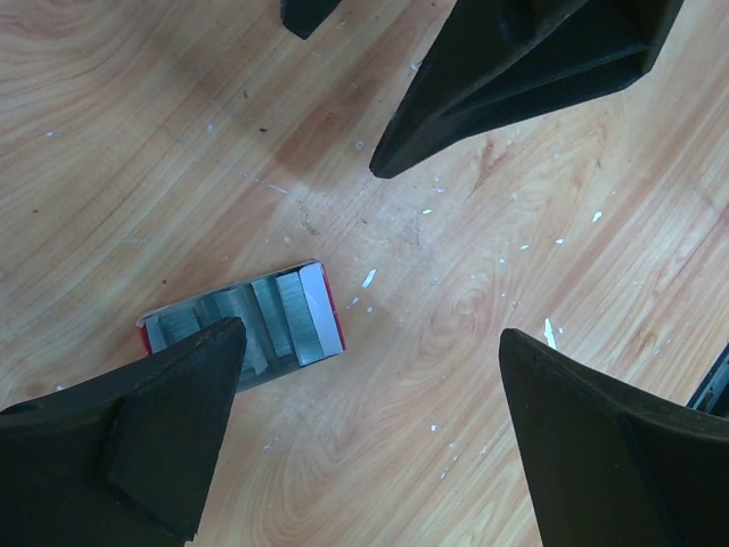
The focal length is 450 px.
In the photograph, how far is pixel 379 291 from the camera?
0.624 ft

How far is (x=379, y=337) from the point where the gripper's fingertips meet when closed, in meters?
0.04

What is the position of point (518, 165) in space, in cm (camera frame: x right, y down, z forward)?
(6.8, -5.2, 20.6)

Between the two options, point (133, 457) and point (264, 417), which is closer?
point (133, 457)

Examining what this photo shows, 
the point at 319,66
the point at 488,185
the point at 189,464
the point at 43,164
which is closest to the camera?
the point at 189,464

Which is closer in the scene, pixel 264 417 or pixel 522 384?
pixel 522 384

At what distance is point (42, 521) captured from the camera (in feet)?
0.21

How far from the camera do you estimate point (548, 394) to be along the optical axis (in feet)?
0.35

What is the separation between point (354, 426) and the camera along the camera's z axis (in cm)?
19.4

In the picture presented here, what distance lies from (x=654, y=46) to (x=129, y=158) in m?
0.16

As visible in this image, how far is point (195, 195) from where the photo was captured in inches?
6.31

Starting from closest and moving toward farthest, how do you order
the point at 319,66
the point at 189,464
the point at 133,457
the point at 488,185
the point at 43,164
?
the point at 133,457
the point at 189,464
the point at 43,164
the point at 319,66
the point at 488,185

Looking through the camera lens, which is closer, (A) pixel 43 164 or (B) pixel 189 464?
(B) pixel 189 464

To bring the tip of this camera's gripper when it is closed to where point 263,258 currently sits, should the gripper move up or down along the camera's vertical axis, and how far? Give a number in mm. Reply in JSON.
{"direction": "up", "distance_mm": 26}

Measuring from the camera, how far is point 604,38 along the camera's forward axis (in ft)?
0.33

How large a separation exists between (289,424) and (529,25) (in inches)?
6.39

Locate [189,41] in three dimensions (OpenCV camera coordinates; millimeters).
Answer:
(-63, -82, 153)

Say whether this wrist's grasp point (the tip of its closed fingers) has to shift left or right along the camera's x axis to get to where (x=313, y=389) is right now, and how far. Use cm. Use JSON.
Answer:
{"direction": "left", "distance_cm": 2.3}

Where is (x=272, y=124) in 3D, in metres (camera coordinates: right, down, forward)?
(-0.037, -0.057, 0.166)

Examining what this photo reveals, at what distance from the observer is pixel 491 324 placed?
0.21 metres

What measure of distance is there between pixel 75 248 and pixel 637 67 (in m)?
0.18

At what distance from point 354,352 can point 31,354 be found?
116mm

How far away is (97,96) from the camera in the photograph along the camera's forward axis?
0.15 m

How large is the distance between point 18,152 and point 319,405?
139 millimetres

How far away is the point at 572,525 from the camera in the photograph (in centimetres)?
9.2

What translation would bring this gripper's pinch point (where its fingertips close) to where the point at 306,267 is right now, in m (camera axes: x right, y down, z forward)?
(-0.023, -0.022, 0.018)

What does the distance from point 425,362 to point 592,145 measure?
5.34 inches
